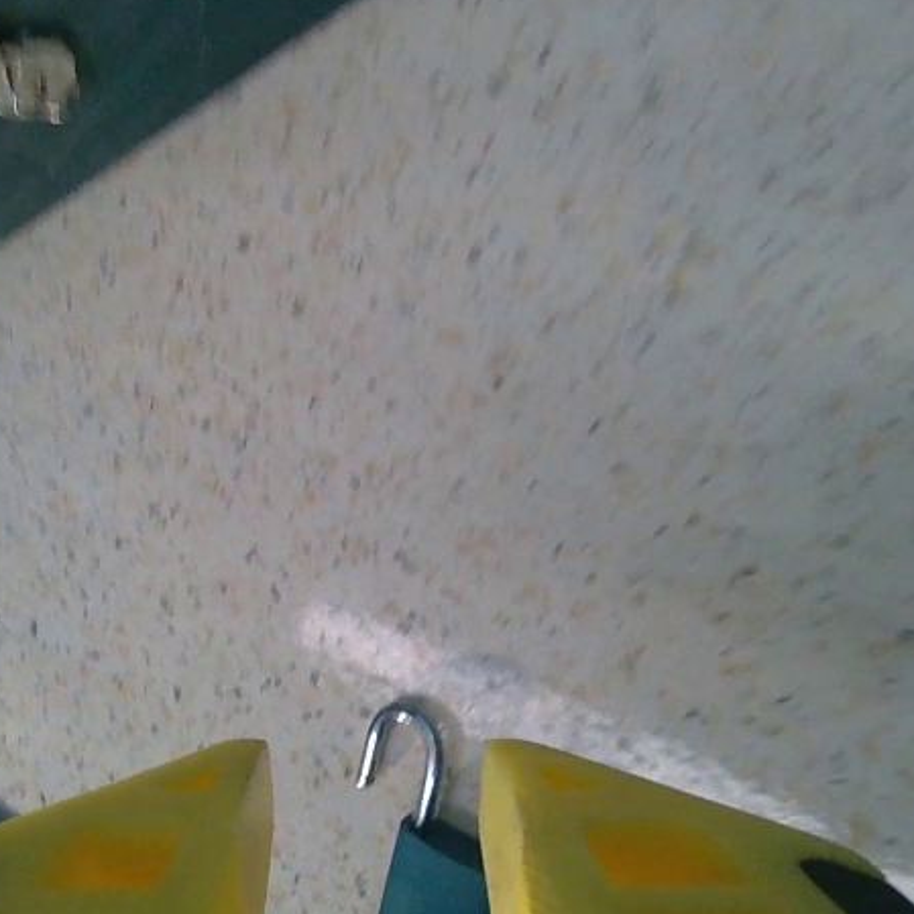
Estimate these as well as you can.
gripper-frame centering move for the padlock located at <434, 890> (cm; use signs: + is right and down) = [1.3, 8.0]
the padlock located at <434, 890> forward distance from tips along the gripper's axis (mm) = 44
